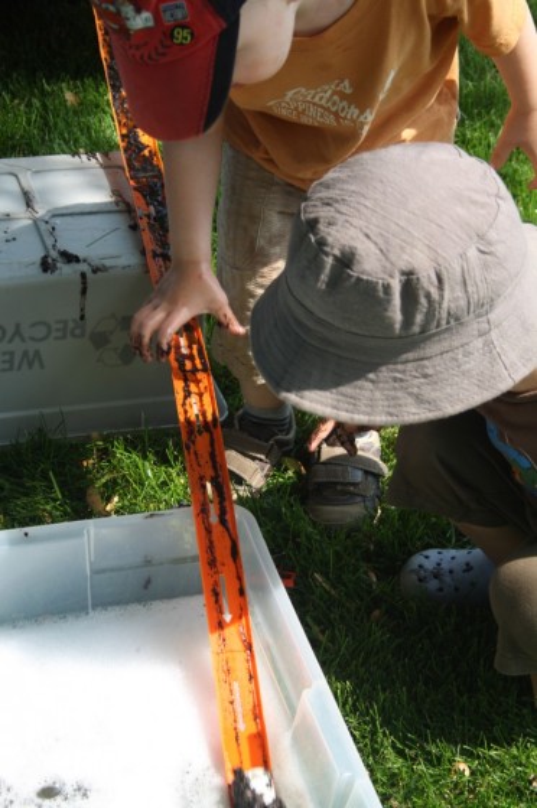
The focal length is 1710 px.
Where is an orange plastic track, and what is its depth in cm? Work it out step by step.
Pixel: (199, 460)
Opposite edges: (95, 16), (257, 766)
Span in the image = √((257 − 95)² + (766 − 16)²) = 767 px
Actual span ≈ 72.3 cm
Distance from the camera = focal length × actual span ÷ span in the image = 1710 × 72.3 ÷ 767 = 161.2 cm
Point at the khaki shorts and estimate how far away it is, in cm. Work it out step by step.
Pixel: (249, 248)
Opposite edges: (243, 393), (257, 165)
Span in the image = √((257 − 243)² + (393 − 165)²) = 228 px
Actual span ≈ 24.4 cm
Distance from the camera = focal length × actual span ÷ span in the image = 1710 × 24.4 ÷ 228 = 183.0 cm
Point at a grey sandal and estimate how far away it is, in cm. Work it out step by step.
Pixel: (345, 482)
Opposite edges: (322, 524), (376, 432)
Span in the image = √((376 − 322)² + (524 − 432)²) = 107 px
Actual span ≈ 11.8 cm
Distance from the camera = focal length × actual span ÷ span in the image = 1710 × 11.8 ÷ 107 = 188.6 cm
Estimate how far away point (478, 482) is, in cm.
169.7
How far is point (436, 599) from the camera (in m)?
1.758
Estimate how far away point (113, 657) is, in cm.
164.9
